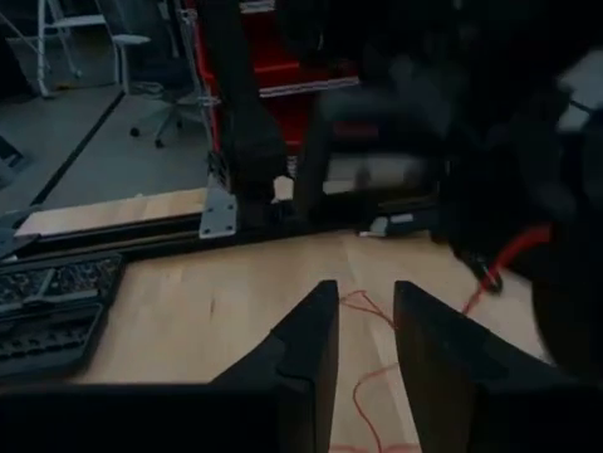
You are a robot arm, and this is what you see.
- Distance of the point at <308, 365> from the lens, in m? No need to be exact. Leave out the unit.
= 0.06
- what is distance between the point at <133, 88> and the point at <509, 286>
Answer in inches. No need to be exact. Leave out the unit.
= 114
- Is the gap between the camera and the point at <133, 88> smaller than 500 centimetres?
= yes
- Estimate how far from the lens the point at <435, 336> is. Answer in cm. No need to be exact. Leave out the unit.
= 7
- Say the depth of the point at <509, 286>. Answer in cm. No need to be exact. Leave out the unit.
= 46
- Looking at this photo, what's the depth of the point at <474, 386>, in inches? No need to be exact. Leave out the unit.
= 2
